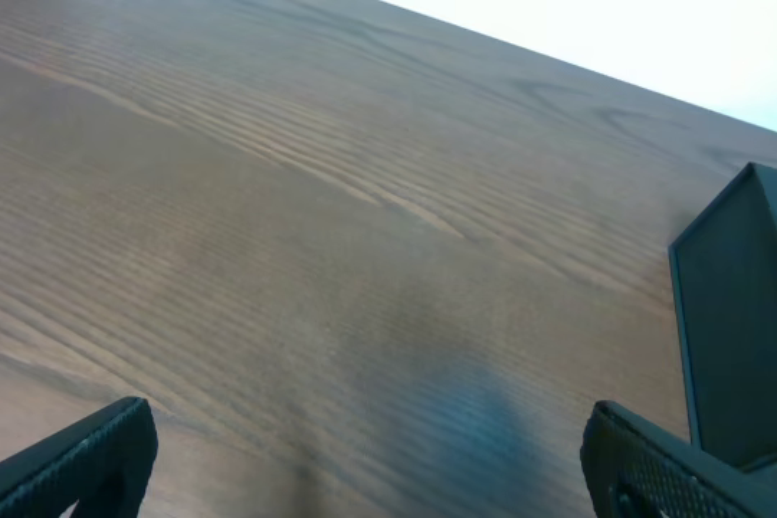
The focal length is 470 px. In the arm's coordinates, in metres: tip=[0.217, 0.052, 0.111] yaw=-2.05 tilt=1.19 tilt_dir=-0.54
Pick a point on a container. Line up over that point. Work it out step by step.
Container: at (759, 331)
Spot straight below the gripper: below the image
Gap right in the image ≈ 0.215 m
Gap up in the image ≈ 0.092 m
Image right, in the arm's axes = (cos(yaw), sin(yaw)) = (cos(-2.05), sin(-2.05)) = (-0.461, -0.887)
Image up, in the arm's axes = (-sin(yaw), cos(yaw)) = (0.887, -0.461)
Move = gap right × image right + gap up × image up = 0.215 × (-0.461, -0.887) + 0.092 × (0.887, -0.461) = (-0.018, -0.233) m
Goal = tip + move = (0.217, 0.052) + (-0.018, -0.233) = (0.199, -0.181) m
Length of the move = √((-0.018)² + (-0.233)²) = 0.234 m
Already lined up (within 0.02 m)? 0.234 ≥ 0.02, so no
